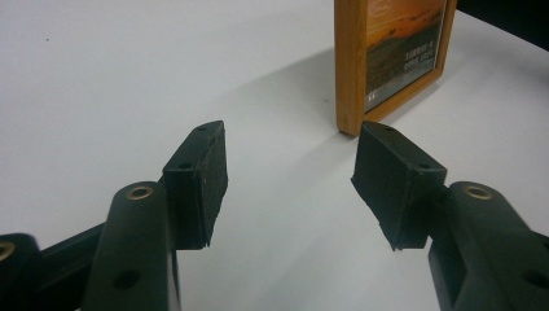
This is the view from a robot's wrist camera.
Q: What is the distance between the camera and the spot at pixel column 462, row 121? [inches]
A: 11.3 inches or so.
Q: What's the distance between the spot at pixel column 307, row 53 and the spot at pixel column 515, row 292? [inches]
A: It's about 11.9 inches.
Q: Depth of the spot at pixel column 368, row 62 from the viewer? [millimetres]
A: Around 217 millimetres.
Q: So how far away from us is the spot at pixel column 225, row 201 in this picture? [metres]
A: The camera is 0.182 metres from the spot at pixel column 225, row 201.
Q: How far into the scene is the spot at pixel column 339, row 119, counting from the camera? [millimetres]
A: The depth is 239 millimetres.
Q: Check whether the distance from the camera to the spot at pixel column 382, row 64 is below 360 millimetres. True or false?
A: True.
